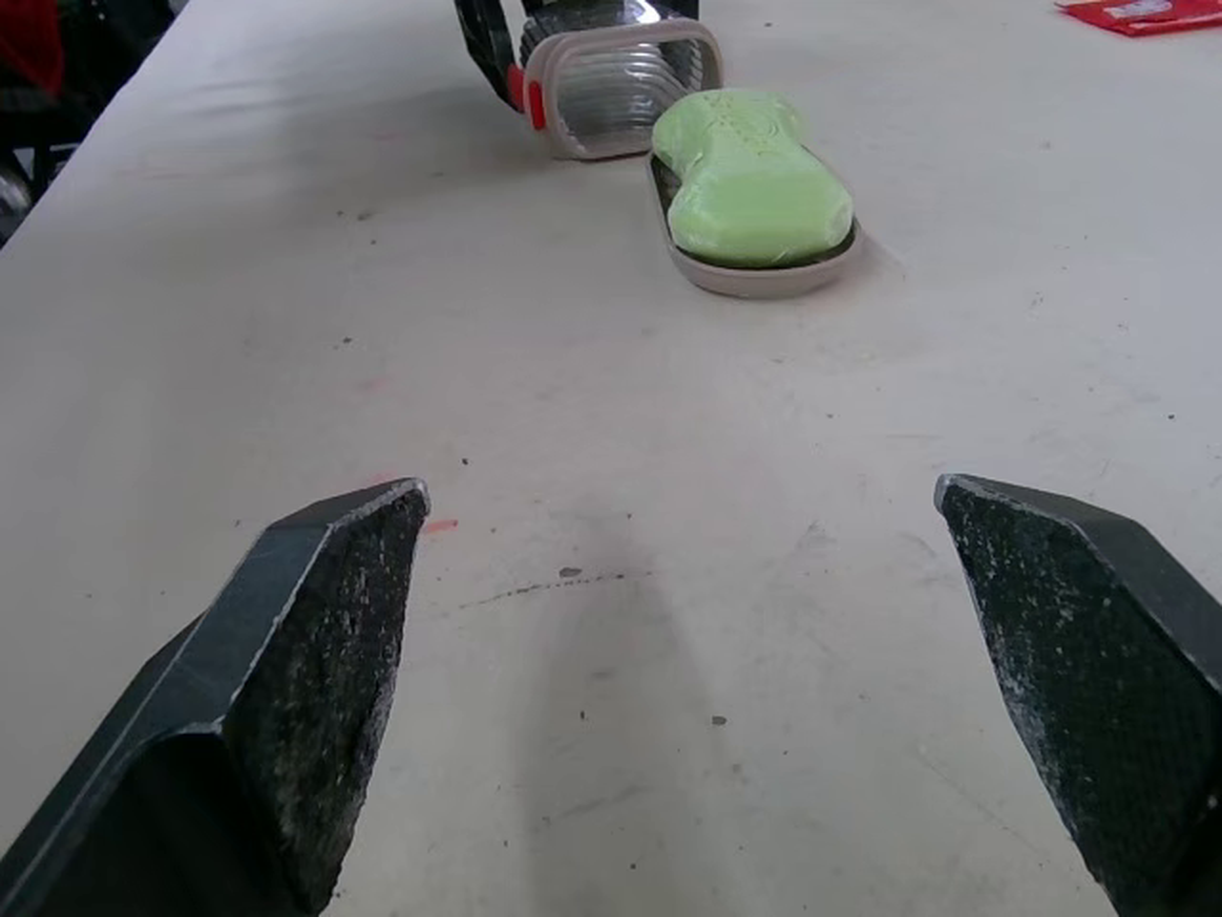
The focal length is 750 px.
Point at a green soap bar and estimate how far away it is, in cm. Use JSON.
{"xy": [757, 201], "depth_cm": 19.7}
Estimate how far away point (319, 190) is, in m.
0.275
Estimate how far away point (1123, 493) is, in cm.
14.2
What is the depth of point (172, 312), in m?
0.214
